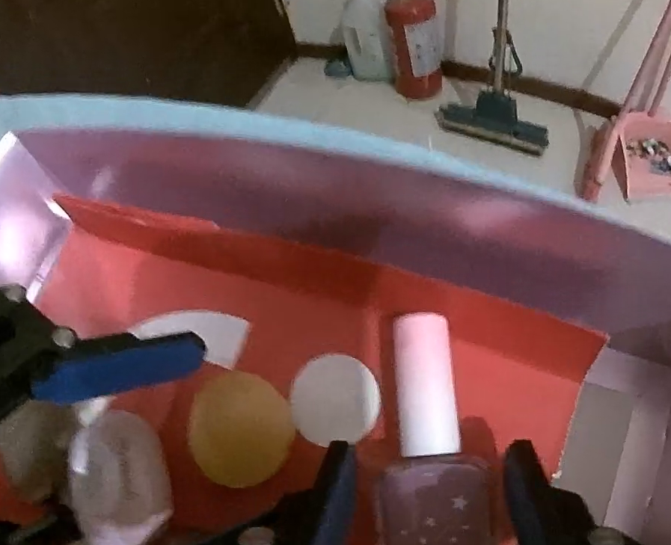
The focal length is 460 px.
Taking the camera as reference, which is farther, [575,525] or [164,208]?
[164,208]

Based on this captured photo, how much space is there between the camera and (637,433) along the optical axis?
4.71 inches

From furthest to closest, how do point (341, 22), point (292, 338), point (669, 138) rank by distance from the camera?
point (341, 22) > point (669, 138) > point (292, 338)

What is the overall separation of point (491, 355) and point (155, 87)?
1.104 m

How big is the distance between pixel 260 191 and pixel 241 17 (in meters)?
1.245

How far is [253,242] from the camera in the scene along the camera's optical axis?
159 millimetres

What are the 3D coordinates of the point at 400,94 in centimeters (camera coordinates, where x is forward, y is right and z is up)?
(122.3, 16.3, 50.7)

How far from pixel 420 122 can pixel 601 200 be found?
1.670 feet

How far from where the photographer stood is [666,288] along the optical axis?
9.2 centimetres

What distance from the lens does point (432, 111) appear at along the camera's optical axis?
1.180 m

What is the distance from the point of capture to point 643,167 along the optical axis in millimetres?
935

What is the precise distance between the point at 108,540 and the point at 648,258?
0.612 feet

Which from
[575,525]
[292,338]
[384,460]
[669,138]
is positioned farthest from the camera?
[669,138]

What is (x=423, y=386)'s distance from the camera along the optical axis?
0.409ft

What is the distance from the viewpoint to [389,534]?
11.0cm

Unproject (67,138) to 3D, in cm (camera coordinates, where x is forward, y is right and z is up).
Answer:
(17.2, -12.0, 6.2)

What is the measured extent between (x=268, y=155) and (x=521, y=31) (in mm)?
1124

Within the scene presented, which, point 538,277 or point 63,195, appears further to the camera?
point 63,195

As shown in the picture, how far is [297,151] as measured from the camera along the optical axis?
0.119 metres

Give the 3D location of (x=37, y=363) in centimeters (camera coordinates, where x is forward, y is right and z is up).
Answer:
(11.1, -8.8, -2.2)

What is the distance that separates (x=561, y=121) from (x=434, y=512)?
3.972ft

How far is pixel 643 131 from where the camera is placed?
929 mm

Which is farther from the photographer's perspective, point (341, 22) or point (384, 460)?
point (341, 22)
